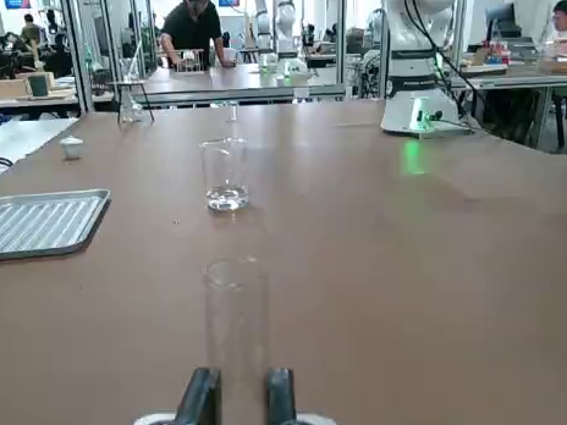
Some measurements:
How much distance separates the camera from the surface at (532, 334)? 421mm
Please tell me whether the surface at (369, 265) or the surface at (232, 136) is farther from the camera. the surface at (232, 136)
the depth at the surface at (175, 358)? 399mm
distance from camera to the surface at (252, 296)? 140mm
